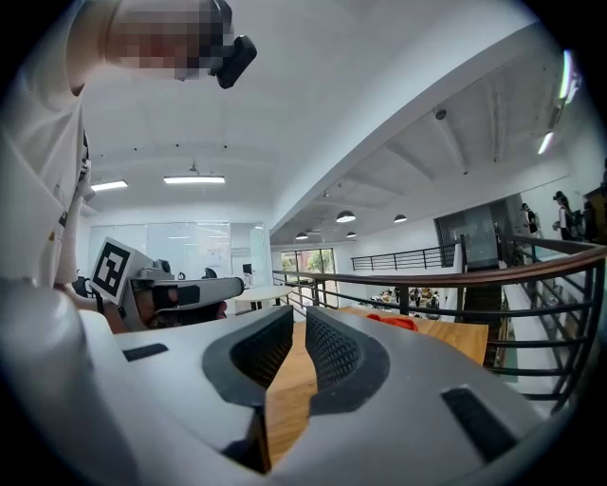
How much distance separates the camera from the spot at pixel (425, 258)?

200.6 inches

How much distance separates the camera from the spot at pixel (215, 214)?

138.0 inches

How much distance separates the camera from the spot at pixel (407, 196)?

215.3 inches

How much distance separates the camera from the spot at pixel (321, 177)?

66.4 inches

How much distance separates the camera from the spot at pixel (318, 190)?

78.6 inches

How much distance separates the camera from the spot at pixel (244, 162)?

120.4 inches

